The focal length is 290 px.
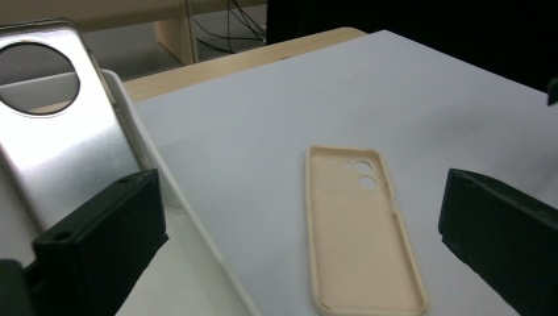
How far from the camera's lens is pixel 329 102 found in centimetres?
39.2

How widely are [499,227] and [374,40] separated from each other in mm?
570

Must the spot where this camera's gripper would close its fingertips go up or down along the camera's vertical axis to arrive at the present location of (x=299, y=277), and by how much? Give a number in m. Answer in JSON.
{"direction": "down", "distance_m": 0.082}

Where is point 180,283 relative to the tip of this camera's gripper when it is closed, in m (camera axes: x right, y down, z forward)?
(-0.079, 0.082, 0.088)

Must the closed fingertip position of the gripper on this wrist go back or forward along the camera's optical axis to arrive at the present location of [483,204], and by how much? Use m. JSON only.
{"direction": "back", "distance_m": 0.040}

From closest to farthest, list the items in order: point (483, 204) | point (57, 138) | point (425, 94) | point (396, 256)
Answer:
1. point (483, 204)
2. point (57, 138)
3. point (396, 256)
4. point (425, 94)

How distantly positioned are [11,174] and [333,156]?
26.9 centimetres

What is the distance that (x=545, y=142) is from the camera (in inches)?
13.98

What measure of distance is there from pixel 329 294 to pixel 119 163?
0.610ft

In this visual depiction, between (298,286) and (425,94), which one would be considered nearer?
(298,286)

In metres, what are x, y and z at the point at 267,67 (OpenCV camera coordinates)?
(-0.018, -0.143, 0.452)

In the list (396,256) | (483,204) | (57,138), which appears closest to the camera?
(483,204)

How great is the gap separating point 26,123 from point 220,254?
0.17 m

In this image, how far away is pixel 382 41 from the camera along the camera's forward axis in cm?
56.2

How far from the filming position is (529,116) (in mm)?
397

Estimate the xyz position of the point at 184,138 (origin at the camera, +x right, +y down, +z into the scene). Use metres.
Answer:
(-0.104, -0.022, 0.316)

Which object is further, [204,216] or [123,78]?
[123,78]

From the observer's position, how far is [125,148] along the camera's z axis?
223 mm

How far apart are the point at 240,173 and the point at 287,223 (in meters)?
0.07

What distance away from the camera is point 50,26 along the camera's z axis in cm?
20.9

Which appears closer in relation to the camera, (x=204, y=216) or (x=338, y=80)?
(x=204, y=216)

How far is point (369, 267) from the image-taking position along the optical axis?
222 mm

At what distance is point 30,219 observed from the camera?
0.651 ft

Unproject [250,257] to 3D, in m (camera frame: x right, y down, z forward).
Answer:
(-0.022, 0.077, 0.222)

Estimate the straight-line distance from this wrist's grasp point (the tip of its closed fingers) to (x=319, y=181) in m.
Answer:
0.17

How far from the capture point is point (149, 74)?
5.622 ft

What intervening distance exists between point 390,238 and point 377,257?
0.02 metres
